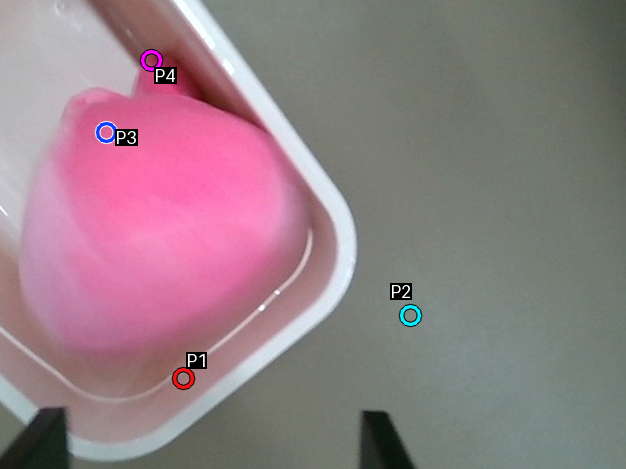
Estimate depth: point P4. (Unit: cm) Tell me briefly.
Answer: Depth: 40 cm.
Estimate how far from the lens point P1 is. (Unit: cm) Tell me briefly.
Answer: The depth is 37 cm.
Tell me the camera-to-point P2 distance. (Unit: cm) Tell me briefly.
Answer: 55 cm.
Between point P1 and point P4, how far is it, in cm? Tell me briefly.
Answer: Looks like 23 cm.
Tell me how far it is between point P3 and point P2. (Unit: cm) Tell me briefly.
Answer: Roughly 35 cm.
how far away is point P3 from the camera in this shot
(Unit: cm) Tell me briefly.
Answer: Maybe 30 cm.
